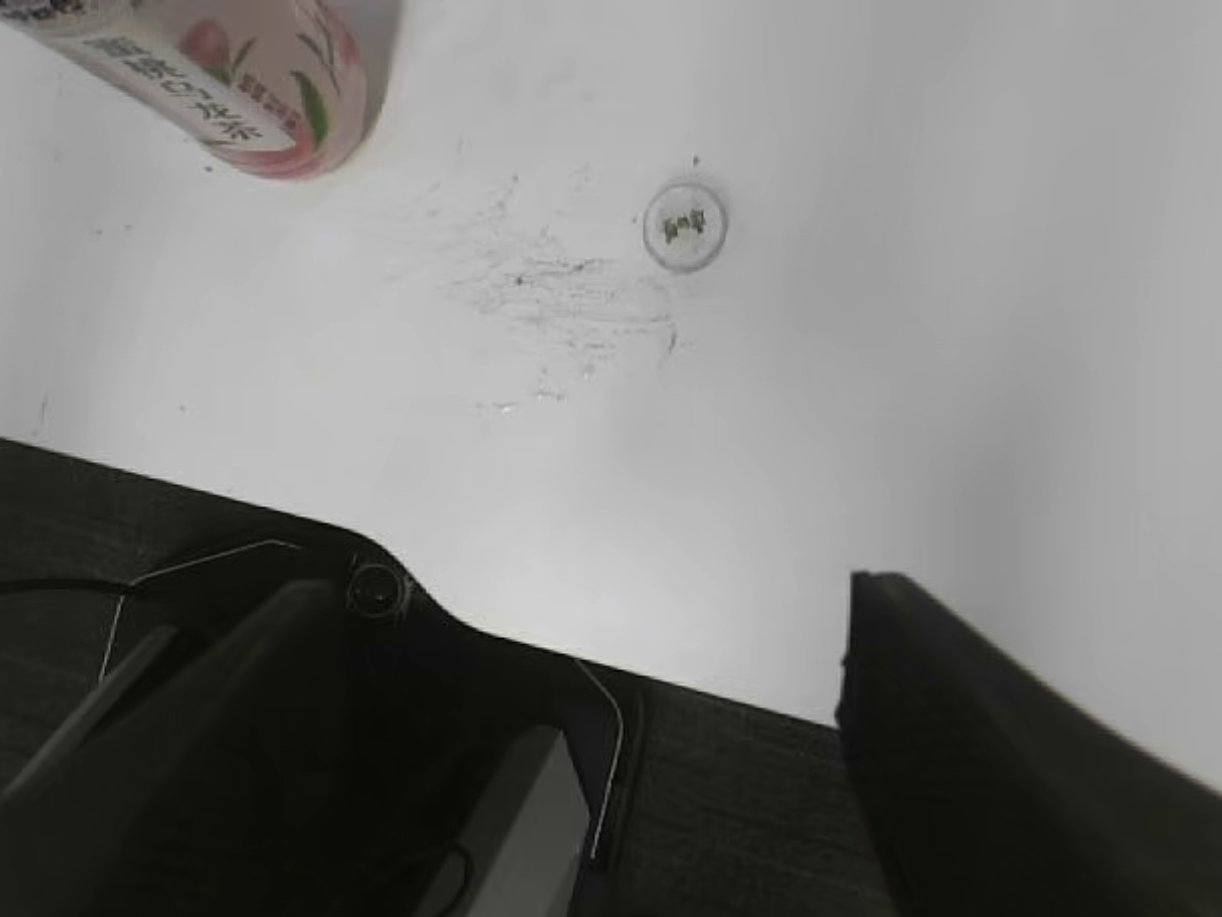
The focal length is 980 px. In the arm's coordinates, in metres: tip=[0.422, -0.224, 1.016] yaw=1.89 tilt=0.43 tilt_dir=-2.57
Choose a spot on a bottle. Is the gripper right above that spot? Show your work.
Bottle: pixel (260, 75)
Where the gripper would land: (657, 506)
Gap right in the image ≈ -0.114 m
Gap up in the image ≈ 0.133 m
Image right, in the arm's axes = (cos(yaw), sin(yaw)) = (cos(1.89), sin(1.89)) = (-0.314, 0.949)
Image up, in the arm's axes = (-sin(yaw), cos(yaw)) = (-0.949, -0.314)
Move = gap right × image right + gap up × image up = -0.114 × (-0.314, 0.949) + 0.133 × (-0.949, -0.314) = (-0.090, -0.150) m
Goal = tip + move = (0.422, -0.224) + (-0.090, -0.150) = (0.332, -0.374) m
Distance to move = √((-0.090)² + (-0.150)²) = 0.175 m
Lined up (within 0.02 m)? 0.175 ≥ 0.02, so no
